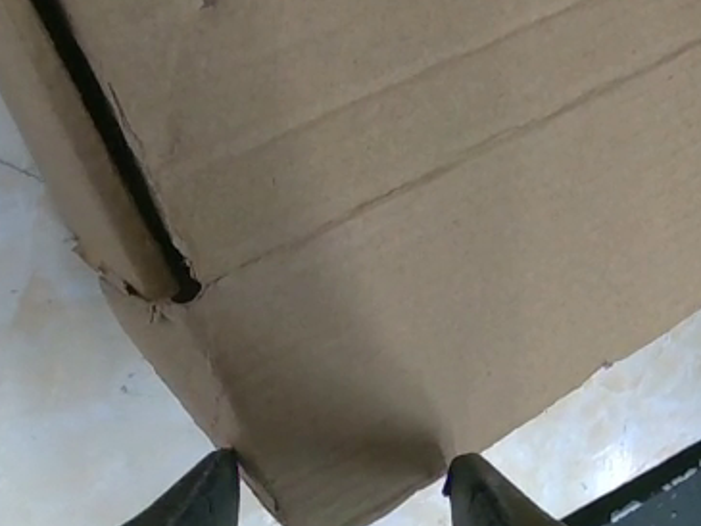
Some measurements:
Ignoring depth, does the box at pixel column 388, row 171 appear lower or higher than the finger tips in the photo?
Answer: higher
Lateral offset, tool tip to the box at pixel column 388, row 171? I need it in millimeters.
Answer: 5 mm right
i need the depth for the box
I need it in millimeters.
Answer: 128 mm
